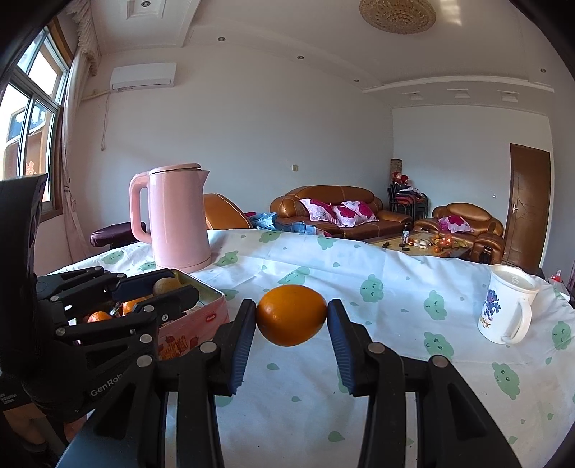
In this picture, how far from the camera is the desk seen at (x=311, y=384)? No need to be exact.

188 mm

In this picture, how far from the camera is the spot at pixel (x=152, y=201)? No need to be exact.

398 mm

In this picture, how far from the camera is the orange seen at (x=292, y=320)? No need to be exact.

108 mm

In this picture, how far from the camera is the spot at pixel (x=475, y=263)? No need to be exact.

326 mm

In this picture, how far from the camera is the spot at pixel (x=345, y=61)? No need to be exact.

2329 mm

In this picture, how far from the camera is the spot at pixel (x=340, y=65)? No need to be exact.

2471 mm

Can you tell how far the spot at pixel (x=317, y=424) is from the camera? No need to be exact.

141 mm

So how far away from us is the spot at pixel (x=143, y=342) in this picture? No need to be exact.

84 mm

